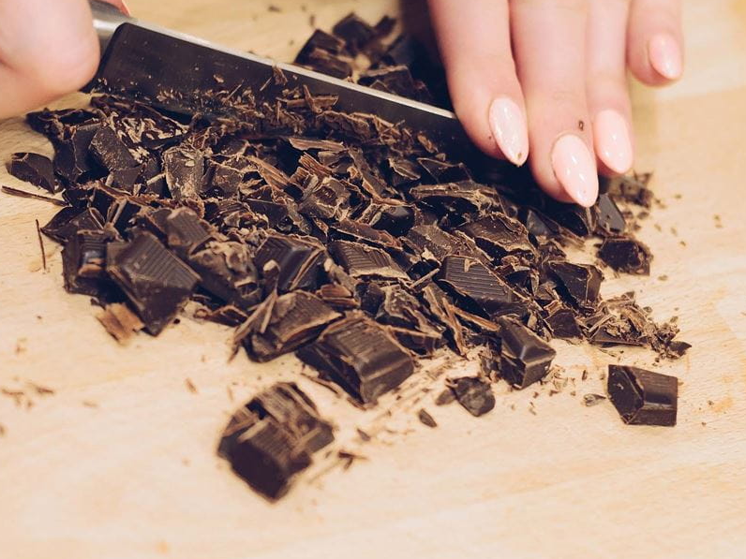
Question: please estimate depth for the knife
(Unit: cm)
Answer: 61.1 cm

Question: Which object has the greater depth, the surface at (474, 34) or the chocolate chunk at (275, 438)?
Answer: The surface at (474, 34)

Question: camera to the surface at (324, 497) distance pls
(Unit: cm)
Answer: 54.3 cm

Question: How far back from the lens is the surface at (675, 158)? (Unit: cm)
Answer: 65.0 cm

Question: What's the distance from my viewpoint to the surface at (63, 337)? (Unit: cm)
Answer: 56.6 cm

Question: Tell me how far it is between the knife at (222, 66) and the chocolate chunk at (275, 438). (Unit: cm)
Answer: 12.5 cm

